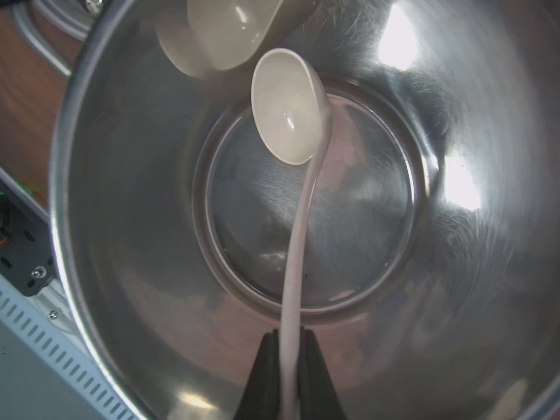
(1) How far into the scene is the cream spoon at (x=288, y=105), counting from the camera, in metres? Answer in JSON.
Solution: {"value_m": 0.175}
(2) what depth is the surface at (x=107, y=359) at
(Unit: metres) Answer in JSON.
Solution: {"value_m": 0.105}
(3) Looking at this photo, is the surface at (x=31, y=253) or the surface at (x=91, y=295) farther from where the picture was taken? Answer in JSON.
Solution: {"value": "surface at (x=31, y=253)"}
